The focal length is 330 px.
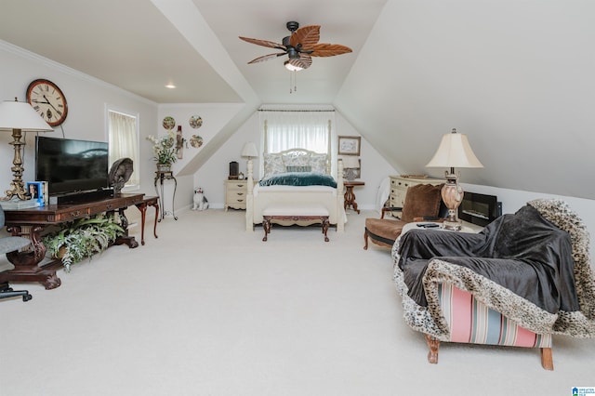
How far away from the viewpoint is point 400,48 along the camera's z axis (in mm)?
3268

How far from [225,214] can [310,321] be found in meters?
4.85

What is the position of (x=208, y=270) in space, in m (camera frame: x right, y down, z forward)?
(-0.88, 0.72, 3.29)

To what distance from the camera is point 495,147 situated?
316 cm

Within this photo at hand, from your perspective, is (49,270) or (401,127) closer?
(49,270)

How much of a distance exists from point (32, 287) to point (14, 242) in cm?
52

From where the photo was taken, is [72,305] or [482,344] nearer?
[482,344]

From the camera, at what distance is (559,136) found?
238cm

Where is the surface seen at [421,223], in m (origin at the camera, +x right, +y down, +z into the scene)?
(1.19, 0.24, 3.18)

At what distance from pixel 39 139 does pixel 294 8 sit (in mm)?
2681

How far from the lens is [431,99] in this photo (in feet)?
11.4

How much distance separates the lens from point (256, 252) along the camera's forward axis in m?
3.98

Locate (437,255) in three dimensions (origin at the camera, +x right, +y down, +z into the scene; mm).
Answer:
(980, 400, 2322)

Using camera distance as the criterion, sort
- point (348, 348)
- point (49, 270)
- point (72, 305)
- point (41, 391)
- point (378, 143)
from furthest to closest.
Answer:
1. point (378, 143)
2. point (49, 270)
3. point (72, 305)
4. point (348, 348)
5. point (41, 391)

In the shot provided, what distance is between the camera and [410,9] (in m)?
2.68

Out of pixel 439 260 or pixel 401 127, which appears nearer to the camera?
pixel 439 260

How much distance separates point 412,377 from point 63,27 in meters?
3.65

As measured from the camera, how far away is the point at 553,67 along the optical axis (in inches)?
77.4

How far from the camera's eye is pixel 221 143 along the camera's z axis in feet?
24.7

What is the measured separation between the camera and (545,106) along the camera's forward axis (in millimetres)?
2254

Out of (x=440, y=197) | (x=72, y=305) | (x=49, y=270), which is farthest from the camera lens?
(x=440, y=197)

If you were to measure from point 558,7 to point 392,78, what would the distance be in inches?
89.7

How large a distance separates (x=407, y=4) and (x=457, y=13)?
0.52 metres
